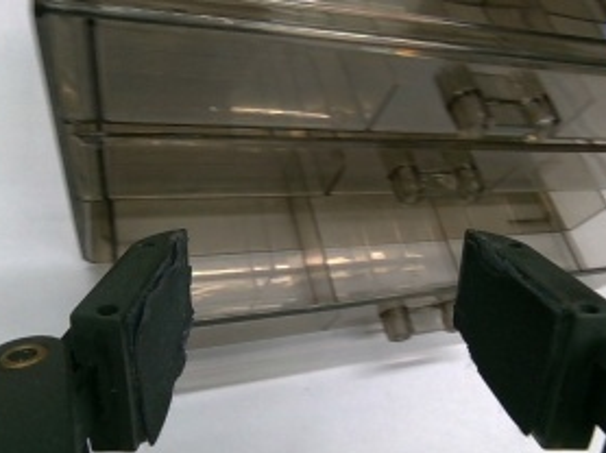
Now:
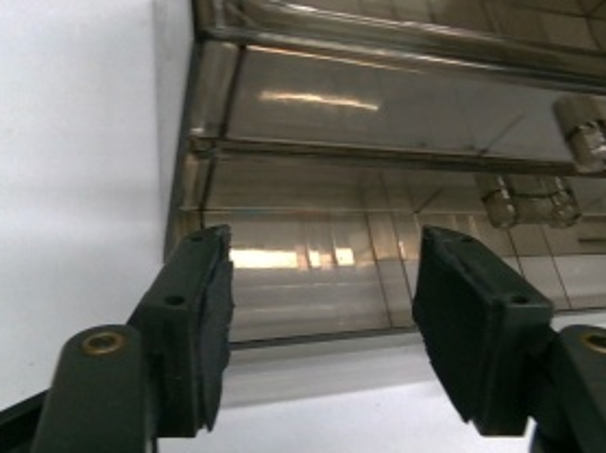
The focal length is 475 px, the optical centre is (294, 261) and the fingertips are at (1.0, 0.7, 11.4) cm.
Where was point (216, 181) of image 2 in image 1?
[111, 168]
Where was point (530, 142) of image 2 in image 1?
[414, 114]
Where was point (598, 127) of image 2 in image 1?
[474, 95]
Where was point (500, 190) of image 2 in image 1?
[403, 167]
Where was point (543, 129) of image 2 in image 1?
[426, 101]
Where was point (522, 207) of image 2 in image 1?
[427, 184]
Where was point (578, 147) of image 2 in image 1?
[458, 115]
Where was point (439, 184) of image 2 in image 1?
[341, 163]
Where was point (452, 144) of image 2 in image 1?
[338, 119]
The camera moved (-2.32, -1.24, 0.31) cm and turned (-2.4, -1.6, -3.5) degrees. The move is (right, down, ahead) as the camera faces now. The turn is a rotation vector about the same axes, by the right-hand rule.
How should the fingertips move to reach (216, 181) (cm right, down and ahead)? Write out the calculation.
Match in image 1: (111, 168)
Lens distortion: small
Without the rotation = (111, 168) rotated by (2.4, 1.6, 3.5) degrees = (131, 138)
Parallax in x = 131 - 216 = -85 px
Pixels from centre = 131 - 294 = -163 px
Depth = (focal length × move right - pixels from centre × move ahead) / parallax = (475 × (-2.32) - (-163) × 0.31) / (-85) = (-1102 - (-50.53)) / (-85) = -1051.47 / (-85) = 12.4 cm
Right of the camera = (x - centre x) × depth / focal length = (216 - 294) × 12.4 / 475 = -2.0 cm
Down from the camera = (y - centre y) × depth / focal length = (181 - 261) × 12.4 / 475 = -2.1 cm
From the fingertips = (right, down, depth) - fingertips = (-2.0, -2.1, 12.4) - (1.0, 0.7, 11.4) = (-3.0, -2.8, 1.0) cm
Between the fingers? no
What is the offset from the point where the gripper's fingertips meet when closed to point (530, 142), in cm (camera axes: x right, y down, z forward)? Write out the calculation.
Match in image 1: (414, 114)
Lens distortion: small
Without the rotation = (414, 114) rotated by (2.4, 1.6, 3.5) degrees = (440, 99)
Parallax in x = 440 - 530 = -90 px
Pixels from centre = 440 - 294 = 146 px
Depth = (focal length × move right - pixels from centre × move ahead) / parallax = (475 × (-2.32) - 146 × 0.31) / (-90) = (-1102 - 45.26) / (-90) = -1147.26 / (-90) = 12.7 cm
Right of the camera = (x - centre x) × depth / focal length = (530 - 294) × 12.7 / 475 = 6.3 cm
Down from the camera = (y - centre y) × depth / focal length = (142 - 261) × 12.7 / 475 = -3.2 cm
From the fingertips = (right, down, depth) - fingertips = (6.3, -3.2, 12.7) - (1.0, 0.7, 11.4) = (5.3, -3.9, 1.3) cm
Between the fingers? no
